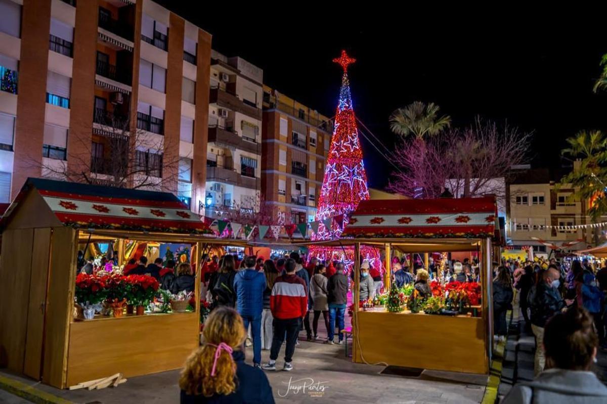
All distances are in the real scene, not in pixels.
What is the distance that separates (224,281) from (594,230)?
4731 centimetres

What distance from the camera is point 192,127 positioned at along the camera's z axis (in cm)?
3609

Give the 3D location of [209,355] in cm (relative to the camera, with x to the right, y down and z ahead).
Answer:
(-57, 93, 321)

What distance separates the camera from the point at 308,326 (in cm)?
1262

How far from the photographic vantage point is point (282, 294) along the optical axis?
895cm

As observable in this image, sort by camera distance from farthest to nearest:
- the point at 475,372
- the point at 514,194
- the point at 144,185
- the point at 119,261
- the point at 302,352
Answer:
the point at 514,194, the point at 144,185, the point at 119,261, the point at 302,352, the point at 475,372

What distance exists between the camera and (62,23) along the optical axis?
27.6m

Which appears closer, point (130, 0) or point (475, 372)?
point (475, 372)

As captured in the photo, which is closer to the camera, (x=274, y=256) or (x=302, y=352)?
(x=302, y=352)

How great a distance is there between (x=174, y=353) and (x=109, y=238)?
3820 millimetres

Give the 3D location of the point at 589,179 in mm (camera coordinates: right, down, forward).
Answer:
(10770, -839, 20031)

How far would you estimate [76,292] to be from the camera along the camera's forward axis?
8.39 m

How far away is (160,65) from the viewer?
110 ft

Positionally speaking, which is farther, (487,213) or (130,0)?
(130,0)

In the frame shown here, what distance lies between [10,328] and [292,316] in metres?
4.82

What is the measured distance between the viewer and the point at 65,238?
26.8 feet

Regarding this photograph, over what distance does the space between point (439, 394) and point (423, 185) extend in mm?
27541

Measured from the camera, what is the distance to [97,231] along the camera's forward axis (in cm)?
851

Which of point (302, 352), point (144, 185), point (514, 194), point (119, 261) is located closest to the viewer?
point (302, 352)

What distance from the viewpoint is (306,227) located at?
17.4 metres

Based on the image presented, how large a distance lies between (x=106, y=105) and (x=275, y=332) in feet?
84.1

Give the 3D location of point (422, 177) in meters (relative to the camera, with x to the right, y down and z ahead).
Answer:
(7.67, -1.57, 34.34)

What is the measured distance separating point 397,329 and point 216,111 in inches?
1316
